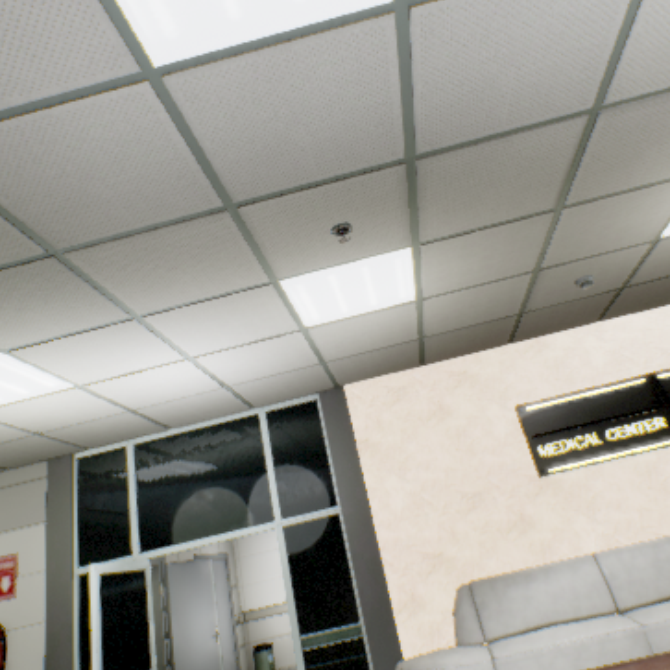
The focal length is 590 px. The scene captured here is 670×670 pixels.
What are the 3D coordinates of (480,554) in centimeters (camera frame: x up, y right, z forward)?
(-213, 145, 613)

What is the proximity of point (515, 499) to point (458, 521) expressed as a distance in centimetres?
62

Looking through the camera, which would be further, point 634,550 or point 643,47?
point 634,550

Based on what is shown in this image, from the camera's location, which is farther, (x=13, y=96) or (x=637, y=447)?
(x=637, y=447)

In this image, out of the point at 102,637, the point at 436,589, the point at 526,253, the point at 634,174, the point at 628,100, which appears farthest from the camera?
the point at 436,589

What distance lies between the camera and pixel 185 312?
4244 millimetres

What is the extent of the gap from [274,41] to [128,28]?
0.54 metres

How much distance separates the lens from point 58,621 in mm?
6566

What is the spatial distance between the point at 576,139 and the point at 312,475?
15.2 feet

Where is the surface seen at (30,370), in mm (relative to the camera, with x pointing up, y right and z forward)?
(-244, -2351, 4617)

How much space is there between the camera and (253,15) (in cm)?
205

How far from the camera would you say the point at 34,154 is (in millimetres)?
2478

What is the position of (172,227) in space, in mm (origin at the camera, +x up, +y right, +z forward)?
(606, -896, 3213)

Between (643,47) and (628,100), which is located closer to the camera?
(643,47)

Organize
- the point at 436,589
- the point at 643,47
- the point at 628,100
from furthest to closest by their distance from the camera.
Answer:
the point at 436,589
the point at 628,100
the point at 643,47

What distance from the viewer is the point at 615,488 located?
6.13 m

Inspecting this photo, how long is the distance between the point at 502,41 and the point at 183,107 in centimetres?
139

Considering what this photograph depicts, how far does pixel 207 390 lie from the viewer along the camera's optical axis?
19.7 ft

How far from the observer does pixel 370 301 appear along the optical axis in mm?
4752

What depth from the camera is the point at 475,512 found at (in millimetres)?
6260

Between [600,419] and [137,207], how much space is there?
5.19 metres

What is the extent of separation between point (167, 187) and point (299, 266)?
1.26 m

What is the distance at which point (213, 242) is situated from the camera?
3440mm
